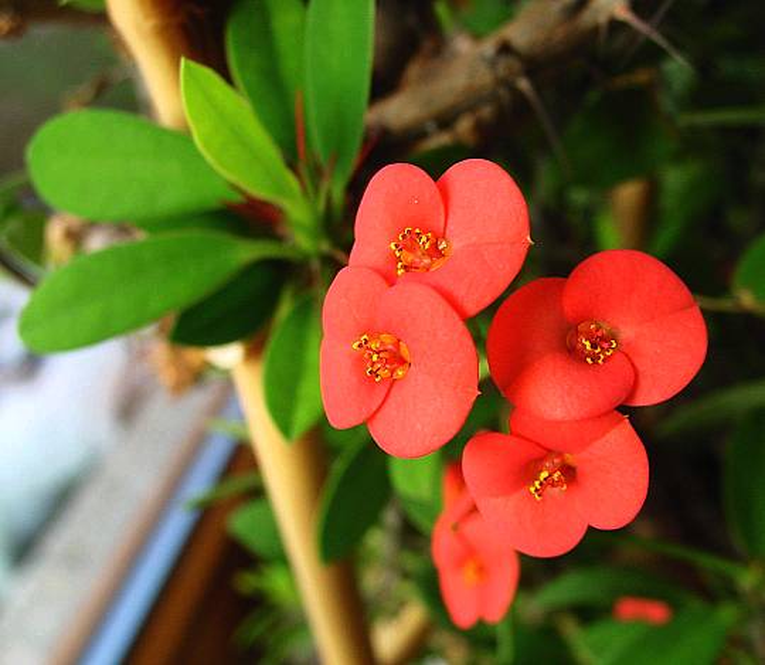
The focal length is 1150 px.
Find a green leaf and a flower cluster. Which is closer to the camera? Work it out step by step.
Green leaf: pixel (133, 285), depth ≈ 12.9 cm
Flower cluster: pixel (526, 355), depth ≈ 9.1 cm
Depths: 9.1 < 12.9
Closer to the camera: flower cluster
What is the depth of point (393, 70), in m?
0.148
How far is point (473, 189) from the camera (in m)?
0.092
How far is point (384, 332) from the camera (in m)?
0.093
